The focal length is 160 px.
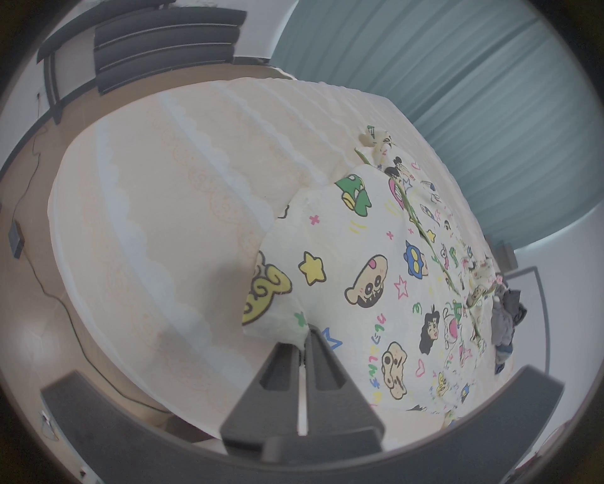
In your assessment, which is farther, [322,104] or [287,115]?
[322,104]

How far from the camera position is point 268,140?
149 mm

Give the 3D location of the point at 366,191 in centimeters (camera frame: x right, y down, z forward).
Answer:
(6.1, -4.8, 14.4)

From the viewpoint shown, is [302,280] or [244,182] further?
[244,182]

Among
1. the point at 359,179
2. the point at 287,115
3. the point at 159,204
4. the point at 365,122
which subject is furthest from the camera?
the point at 365,122

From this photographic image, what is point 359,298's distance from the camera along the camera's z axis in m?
0.107

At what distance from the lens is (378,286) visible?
0.387 feet

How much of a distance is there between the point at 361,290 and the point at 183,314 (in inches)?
4.43

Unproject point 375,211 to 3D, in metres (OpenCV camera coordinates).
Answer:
(0.067, -0.027, 0.139)

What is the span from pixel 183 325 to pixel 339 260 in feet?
0.336

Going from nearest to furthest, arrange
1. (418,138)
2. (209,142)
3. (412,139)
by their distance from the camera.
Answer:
(209,142)
(412,139)
(418,138)

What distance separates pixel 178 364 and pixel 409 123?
126.7 centimetres

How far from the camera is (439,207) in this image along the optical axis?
24.9 cm

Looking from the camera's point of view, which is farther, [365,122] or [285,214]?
[365,122]

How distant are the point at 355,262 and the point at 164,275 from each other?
0.122 meters

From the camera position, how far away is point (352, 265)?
0.363 ft

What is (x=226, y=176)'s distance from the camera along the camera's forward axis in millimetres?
112

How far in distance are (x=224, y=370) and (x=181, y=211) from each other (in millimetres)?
98

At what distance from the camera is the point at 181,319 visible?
0.231 feet

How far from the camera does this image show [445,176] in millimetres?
592

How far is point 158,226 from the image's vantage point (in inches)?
3.10

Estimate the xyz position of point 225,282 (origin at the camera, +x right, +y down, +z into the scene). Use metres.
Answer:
(-0.044, 0.023, 0.087)

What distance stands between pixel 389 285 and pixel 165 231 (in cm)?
17.0
